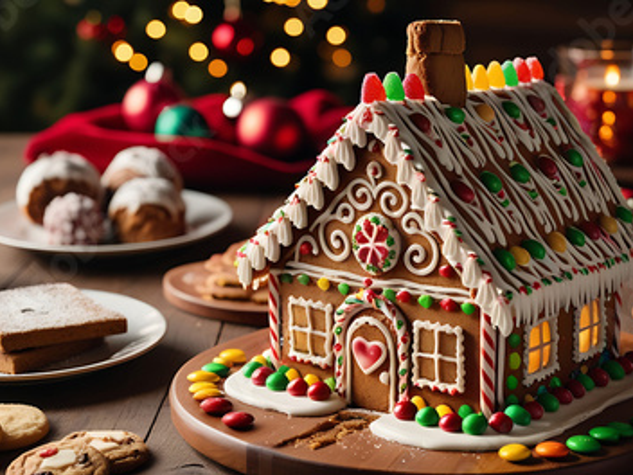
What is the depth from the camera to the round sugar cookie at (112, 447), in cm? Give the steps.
Opposite edges: (63, 438), (150, 457)
True size parallel to the image plane ≈ 4.4 cm
Apparent size = √((150 - 63)² + (457 - 438)²) = 89 px
Focal length ≈ 1510 px
Distance from the camera = focal length · true size / apparent size = 1510 · 4.4 / 89 = 74.7 cm
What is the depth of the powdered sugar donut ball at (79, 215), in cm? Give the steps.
Opposite edges: (42, 223), (107, 223)
True size parallel to the image plane ≈ 4.7 cm
Apparent size = 107 - 42 = 65 px
Distance from the camera = focal length · true size / apparent size = 1510 · 4.7 / 65 = 109.2 cm
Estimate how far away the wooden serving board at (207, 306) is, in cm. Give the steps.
Opposite edges: (171, 269), (265, 326)
True size parallel to the image plane ≈ 7.1 cm
Apparent size = √((265 - 171)² + (326 - 269)²) = 110 px
Distance from the camera = focal length · true size / apparent size = 1510 · 7.1 / 110 = 97.5 cm
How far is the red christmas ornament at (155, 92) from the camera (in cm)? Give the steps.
Opposite edges: (171, 75), (126, 125)
True size parallel to the image plane ≈ 6.1 cm
Apparent size = √((171 - 126)² + (125 - 75)²) = 67 px
Distance from the camera = focal length · true size / apparent size = 1510 · 6.1 / 67 = 137.5 cm
